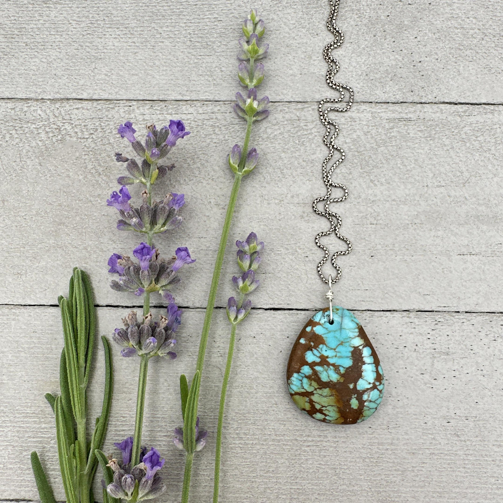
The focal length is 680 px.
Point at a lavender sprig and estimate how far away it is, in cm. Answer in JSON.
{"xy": [146, 277], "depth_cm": 19.5}
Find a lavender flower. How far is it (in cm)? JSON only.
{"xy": [245, 278], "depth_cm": 20.5}
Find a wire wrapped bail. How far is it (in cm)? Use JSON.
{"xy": [330, 299], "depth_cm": 20.8}
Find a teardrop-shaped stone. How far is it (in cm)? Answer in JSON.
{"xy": [335, 369], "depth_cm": 20.3}
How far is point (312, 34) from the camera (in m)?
0.215
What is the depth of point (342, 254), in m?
0.212
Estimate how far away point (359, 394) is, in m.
0.203
